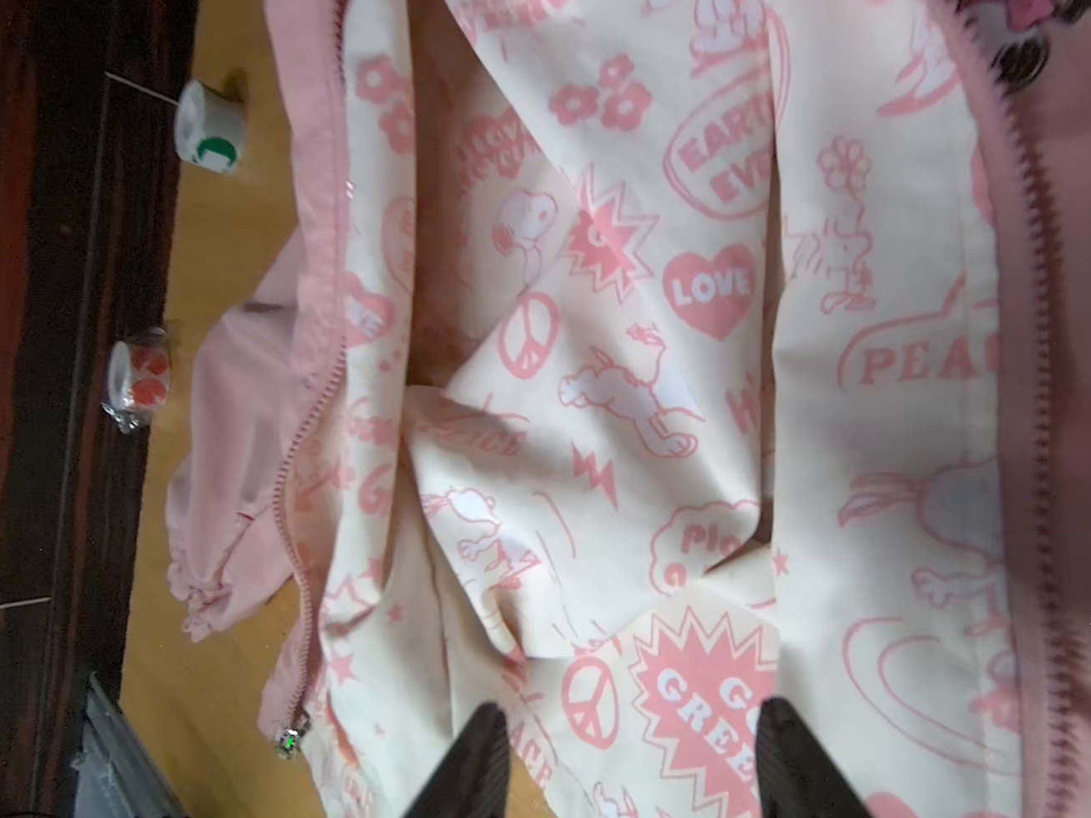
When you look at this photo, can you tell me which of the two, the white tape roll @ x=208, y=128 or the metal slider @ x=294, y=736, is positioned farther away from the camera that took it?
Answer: The white tape roll.
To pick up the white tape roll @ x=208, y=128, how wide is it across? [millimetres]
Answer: 54 millimetres.
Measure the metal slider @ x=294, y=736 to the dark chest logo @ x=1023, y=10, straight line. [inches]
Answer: 17.6 inches.
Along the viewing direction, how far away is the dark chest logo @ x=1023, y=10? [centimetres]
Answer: 14.6 centimetres.
